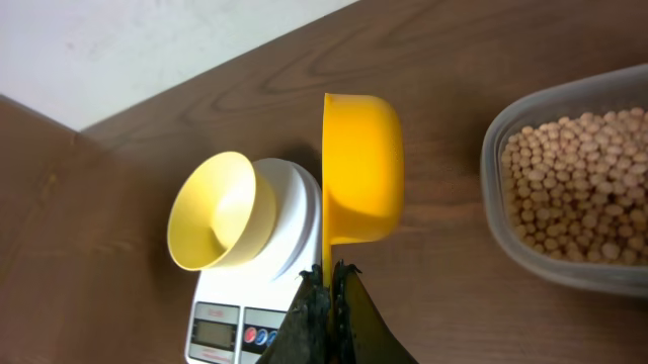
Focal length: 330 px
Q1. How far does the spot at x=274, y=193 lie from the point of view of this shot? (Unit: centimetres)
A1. That's 33.3 centimetres.

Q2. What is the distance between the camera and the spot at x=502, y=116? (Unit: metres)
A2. Roughly 0.209 metres from the viewpoint.

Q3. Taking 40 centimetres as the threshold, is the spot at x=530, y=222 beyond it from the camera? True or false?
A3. False

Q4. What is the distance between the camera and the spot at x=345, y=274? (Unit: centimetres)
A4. 8.6 centimetres from the camera.

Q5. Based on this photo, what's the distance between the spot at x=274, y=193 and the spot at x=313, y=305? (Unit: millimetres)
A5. Looks like 266 millimetres.

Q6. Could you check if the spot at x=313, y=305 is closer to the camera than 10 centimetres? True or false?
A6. True

